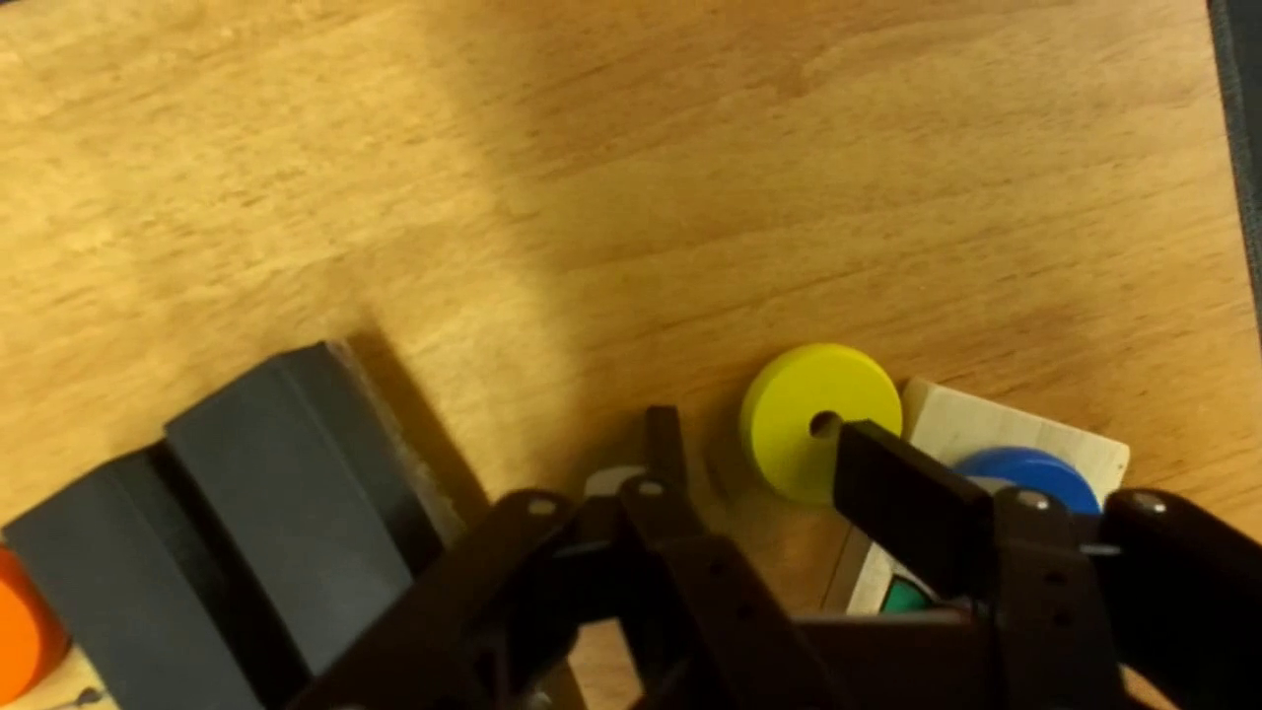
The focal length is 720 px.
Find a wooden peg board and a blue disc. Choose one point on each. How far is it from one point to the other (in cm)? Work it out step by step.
Wooden peg board: at (986, 425), depth: about 16.1 cm
Blue disc: at (1030, 469), depth: about 15.2 cm
Gap in the image plane: about 1.0 cm
Depth gap = 16.1 - 15.2 = 0.9 cm
Distance = sqrt(gap in the image plane^2 + depth gap^2) = sqrt(1.0^2 + 0.9^2) = 1.3 cm
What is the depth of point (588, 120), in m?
0.158
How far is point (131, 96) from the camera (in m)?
0.149
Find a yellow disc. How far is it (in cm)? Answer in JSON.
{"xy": [789, 395], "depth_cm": 16.3}
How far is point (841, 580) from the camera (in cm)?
17.7
